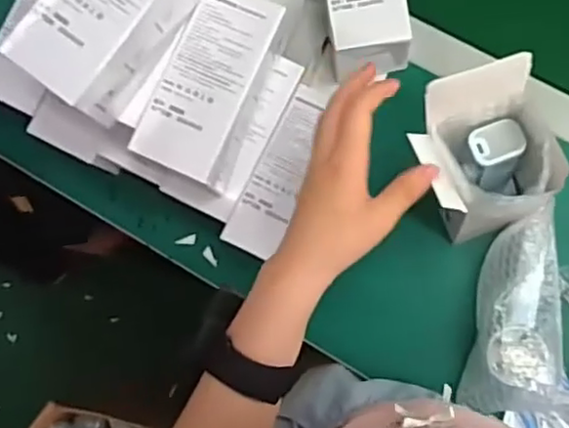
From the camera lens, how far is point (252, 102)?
62.3 centimetres

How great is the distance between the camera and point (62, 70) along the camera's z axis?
1.658 feet

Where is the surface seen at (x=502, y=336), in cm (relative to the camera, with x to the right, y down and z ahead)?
(18.8, 10.6, 54.7)

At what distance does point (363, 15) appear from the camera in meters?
0.610

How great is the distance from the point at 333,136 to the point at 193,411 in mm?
201

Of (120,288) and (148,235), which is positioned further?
(120,288)

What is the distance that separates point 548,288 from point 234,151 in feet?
1.022

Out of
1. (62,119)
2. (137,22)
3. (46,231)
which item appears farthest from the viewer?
(46,231)

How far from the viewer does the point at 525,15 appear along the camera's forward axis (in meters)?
1.143

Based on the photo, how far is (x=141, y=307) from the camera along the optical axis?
60.34 inches

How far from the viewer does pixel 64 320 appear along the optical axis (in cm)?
156.0

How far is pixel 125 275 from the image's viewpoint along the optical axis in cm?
152.4

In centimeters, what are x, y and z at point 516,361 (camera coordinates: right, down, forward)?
(19.9, 12.6, 54.0)

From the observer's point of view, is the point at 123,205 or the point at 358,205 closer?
the point at 358,205

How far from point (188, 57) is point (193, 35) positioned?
0.018 metres

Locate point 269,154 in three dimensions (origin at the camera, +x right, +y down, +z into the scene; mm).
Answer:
(-13, -54, 612)

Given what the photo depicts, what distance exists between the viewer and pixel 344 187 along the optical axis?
1.316 ft

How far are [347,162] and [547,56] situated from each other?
90.8 centimetres

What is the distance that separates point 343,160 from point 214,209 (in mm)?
227

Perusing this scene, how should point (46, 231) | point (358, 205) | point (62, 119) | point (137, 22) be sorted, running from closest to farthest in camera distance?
point (358, 205) → point (137, 22) → point (62, 119) → point (46, 231)

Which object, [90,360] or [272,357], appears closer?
[272,357]

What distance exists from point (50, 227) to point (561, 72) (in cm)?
111.5

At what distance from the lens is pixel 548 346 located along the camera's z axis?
21.59 inches
